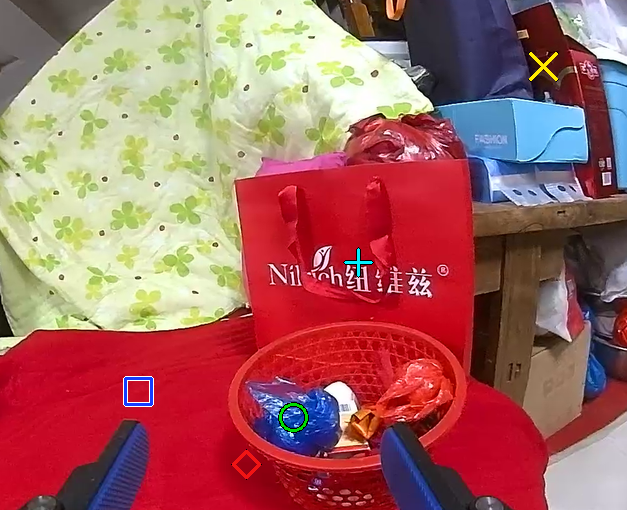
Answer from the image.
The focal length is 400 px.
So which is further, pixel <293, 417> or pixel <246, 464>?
pixel <246, 464>
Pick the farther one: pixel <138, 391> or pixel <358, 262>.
pixel <138, 391>
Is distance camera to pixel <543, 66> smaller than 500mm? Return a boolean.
false
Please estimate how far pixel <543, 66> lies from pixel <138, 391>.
1068mm
